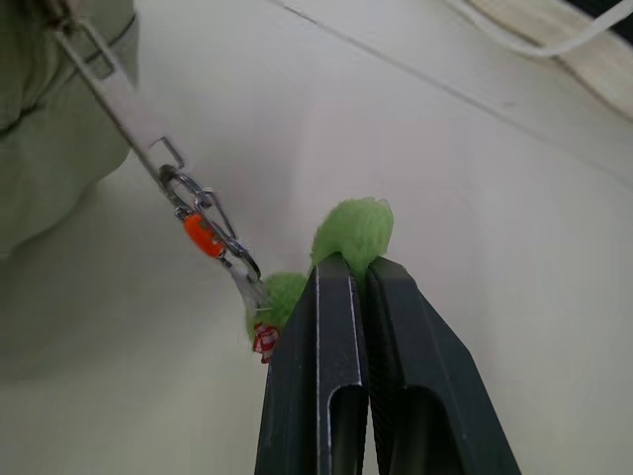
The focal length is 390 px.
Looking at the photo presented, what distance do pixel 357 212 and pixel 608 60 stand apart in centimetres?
36.8

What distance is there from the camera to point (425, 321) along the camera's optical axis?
68mm

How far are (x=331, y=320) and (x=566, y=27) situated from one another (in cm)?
38.6

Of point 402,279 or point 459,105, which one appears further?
point 459,105

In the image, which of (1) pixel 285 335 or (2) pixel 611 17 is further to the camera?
(2) pixel 611 17

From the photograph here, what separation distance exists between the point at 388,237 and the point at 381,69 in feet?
0.693

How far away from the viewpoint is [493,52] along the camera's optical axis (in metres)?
0.335

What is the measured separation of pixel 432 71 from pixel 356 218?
24.3 centimetres

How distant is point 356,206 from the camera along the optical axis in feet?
0.310

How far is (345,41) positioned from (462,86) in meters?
0.095

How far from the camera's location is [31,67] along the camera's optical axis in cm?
8.4

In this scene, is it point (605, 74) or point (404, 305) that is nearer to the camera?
point (404, 305)

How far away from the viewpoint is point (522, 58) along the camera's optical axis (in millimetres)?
348

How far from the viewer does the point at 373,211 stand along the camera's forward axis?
9.5 centimetres

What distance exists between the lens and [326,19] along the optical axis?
0.916 feet

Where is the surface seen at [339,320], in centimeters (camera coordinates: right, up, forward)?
(0.5, -1.4, 6.8)

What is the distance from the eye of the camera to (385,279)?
7.8 centimetres

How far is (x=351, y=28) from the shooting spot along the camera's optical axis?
0.284 m

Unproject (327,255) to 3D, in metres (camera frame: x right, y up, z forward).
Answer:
(0.004, -0.004, 0.091)

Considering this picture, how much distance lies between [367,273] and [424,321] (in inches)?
0.80

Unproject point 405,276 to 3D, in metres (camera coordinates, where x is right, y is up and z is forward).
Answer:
(0.019, -0.008, 0.079)
